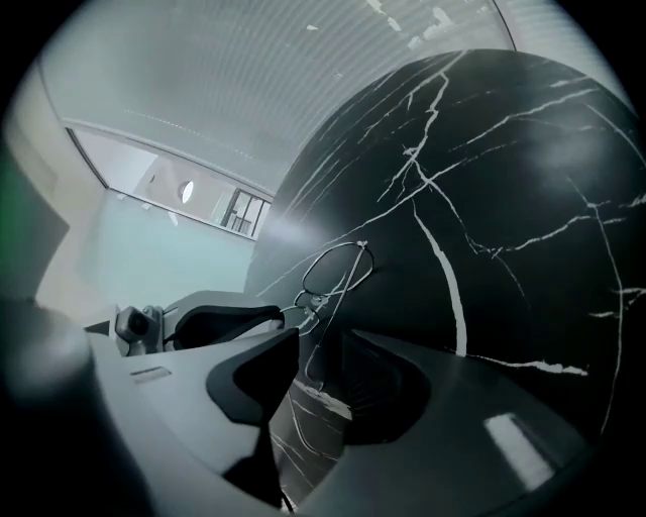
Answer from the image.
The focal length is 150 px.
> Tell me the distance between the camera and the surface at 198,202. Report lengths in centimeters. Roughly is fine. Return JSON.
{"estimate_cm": 165}
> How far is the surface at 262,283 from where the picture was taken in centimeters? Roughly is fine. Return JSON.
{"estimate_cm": 34}
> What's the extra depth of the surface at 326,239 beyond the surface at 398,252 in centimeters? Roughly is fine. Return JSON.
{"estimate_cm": 8}
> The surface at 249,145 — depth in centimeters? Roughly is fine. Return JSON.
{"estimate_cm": 51}
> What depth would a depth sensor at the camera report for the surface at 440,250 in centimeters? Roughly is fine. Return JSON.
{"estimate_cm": 8}
